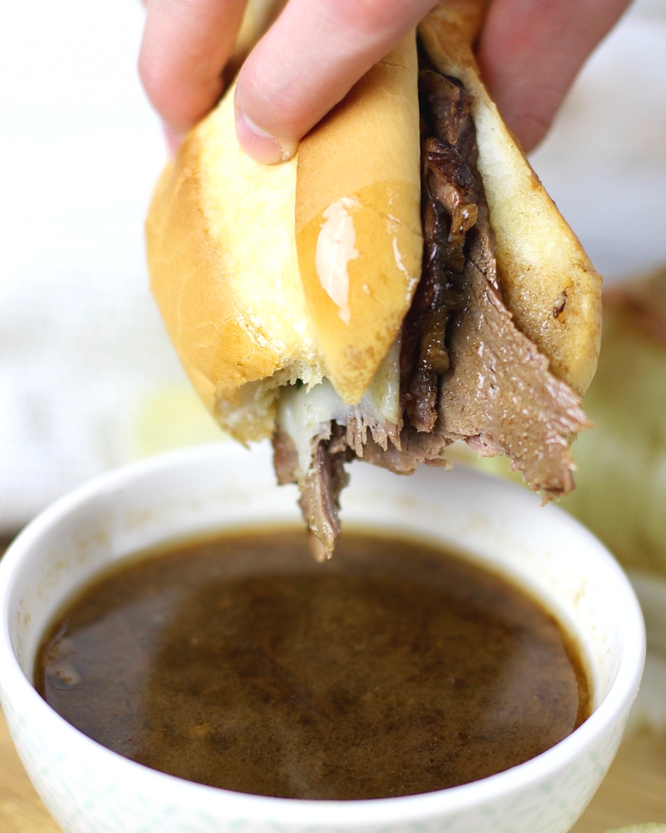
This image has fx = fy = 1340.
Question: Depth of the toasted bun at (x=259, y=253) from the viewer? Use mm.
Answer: About 240 millimetres from the camera.

